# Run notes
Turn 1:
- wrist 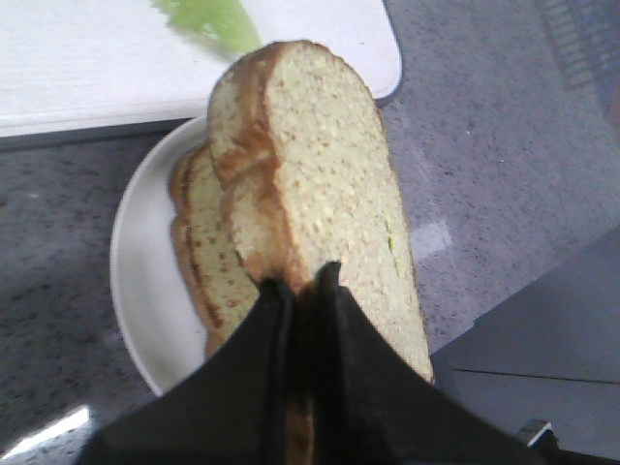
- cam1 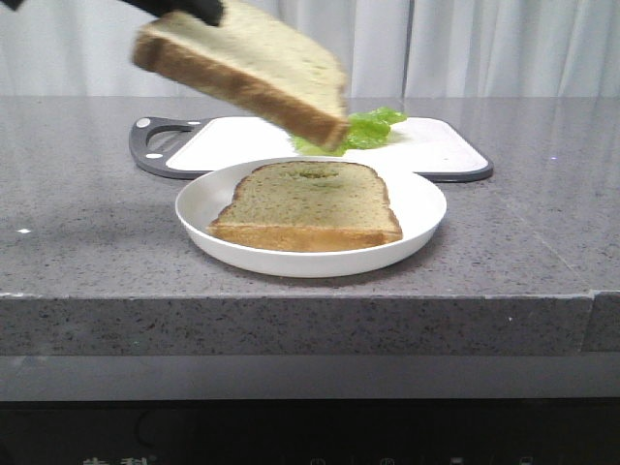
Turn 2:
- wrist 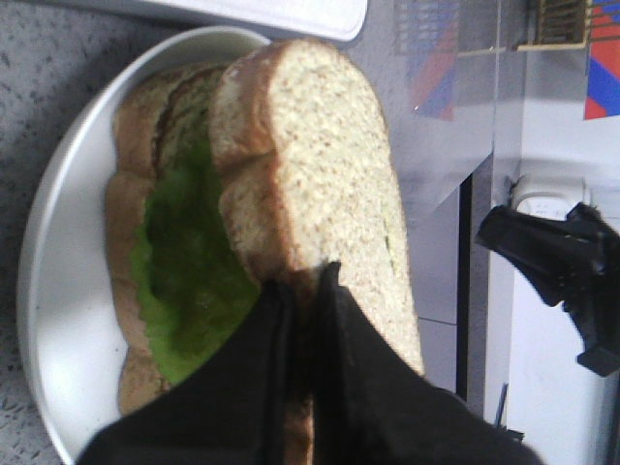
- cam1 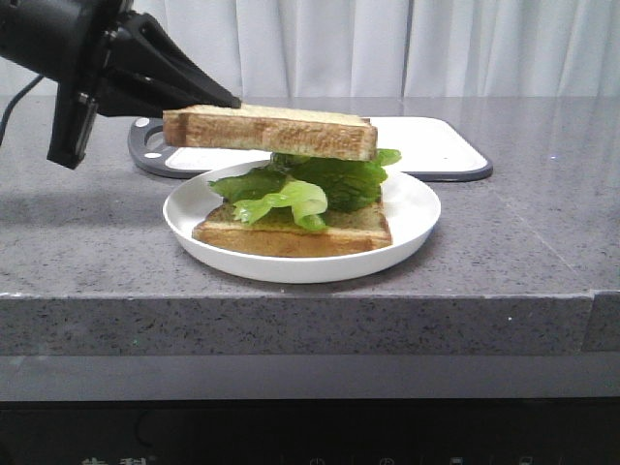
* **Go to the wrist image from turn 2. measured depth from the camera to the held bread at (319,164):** 13 centimetres
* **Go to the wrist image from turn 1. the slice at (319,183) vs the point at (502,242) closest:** the slice at (319,183)
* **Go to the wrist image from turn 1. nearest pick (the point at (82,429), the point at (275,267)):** the point at (275,267)
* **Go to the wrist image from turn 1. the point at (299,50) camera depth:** 14 centimetres
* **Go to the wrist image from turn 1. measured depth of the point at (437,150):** 38 centimetres
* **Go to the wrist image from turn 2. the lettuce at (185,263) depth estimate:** 15 centimetres
